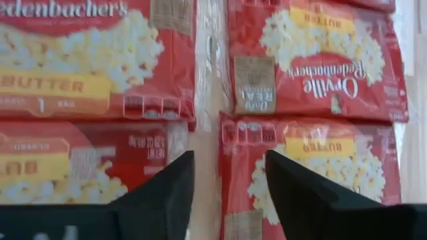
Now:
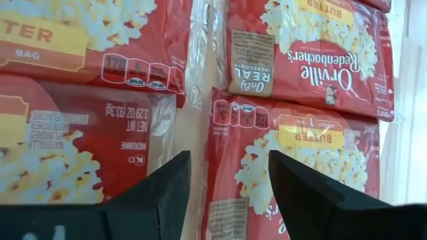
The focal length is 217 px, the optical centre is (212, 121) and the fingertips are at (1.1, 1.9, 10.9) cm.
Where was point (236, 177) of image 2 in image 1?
[248, 191]
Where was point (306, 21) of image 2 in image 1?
[305, 36]
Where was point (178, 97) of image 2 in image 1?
[189, 123]
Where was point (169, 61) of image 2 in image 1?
[179, 93]
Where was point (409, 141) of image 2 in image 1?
out of view
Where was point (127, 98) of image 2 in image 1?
[146, 129]
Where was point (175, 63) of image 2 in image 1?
[185, 94]
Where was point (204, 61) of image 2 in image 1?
[210, 88]
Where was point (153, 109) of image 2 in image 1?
[168, 136]
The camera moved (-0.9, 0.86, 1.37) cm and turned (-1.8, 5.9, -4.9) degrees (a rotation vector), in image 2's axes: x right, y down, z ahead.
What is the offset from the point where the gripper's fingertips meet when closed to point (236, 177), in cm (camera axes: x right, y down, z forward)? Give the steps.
Same point in image 1: (248, 191)
Lens distortion: small
Corrected for the turn = (248, 191) rotated by (1.8, -5.9, 4.9) degrees = (219, 185)
Parallax in x = 219 − 236 = -17 px
Pixels from centre = 219 − 212 = 7 px
Depth = (focal length × move right − pixels from centre × move ahead) / parallax = (217 × (-0.9) − 7 × 1.37) / (-17) = (-195.3 − 9.59) / (-17) = -204.89 / (-17) = 12.1 cm
Right of the camera = (x − centre x) × depth / focal length = (236 − 212) × 12.1 / 217 = 1.3 cm
Down from the camera = (y − centre y) × depth / focal length = (177 − 121) × 12.1 / 217 = 3.1 cm
Offset = (right, down, depth) − fingertips = (1.3, 3.1, 12.1) − (1.1, 1.9, 10.9) = (0.2, 1.2, 1.2) cm
Between the fingers? maybe
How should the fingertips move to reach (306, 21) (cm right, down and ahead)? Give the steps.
Same point in image 1: (305, 36)
Lens distortion: small
Corrected for the turn = (305, 36) rotated by (1.8, -5.9, 4.9) degrees = (287, 39)
Parallax in x = 287 − 306 = -19 px
Pixels from centre = 287 − 212 = 75 px
Depth = (focal length × move right − pixels from centre × move ahead) / parallax = (217 × (-0.9) − 75 × 1.37) / (-19) = (-195.3 − 102.75) / (-19) = -298.05 / (-19) = 15.7 cm
Right of the camera = (x − centre x) × depth / focal length = (306 − 212) × 15.7 / 217 = 6.8 cm
Down from the camera = (y − centre y) × depth / focal length = (21 − 121) × 15.7 / 217 = -7.2 cm
Offset = (right, down, depth) − fingertips = (6.8, -7.2, 15.7) − (1.1, 1.9, 10.9) = (5.7, -9.1, 4.8) cm
Between the fingers? no
